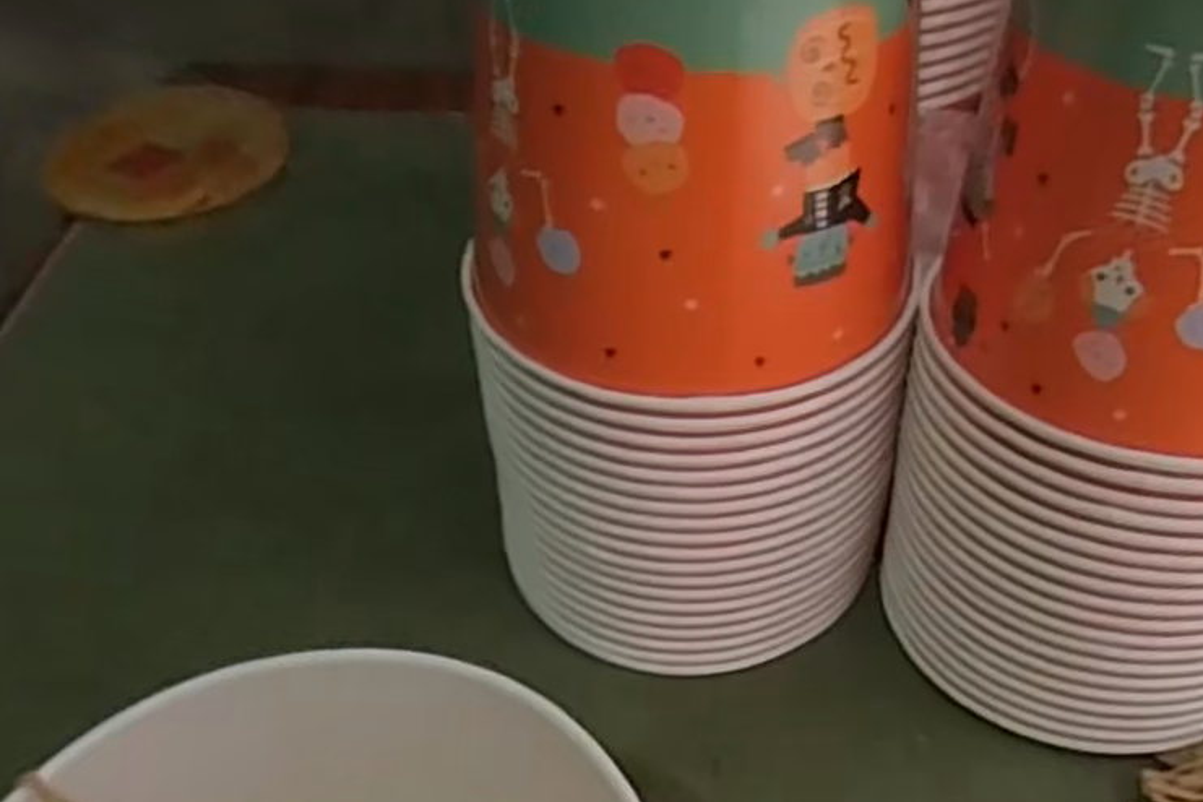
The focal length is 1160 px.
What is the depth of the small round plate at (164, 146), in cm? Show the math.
Opposite edges: (42, 180), (288, 132)
True span ≈ 15.7 cm
Apparent span = √((288 - 42)² + (180 - 132)²) = 251 px
Depth = focal length × true span / apparent span = 1160 × 15.7 / 251 = 72.6 cm
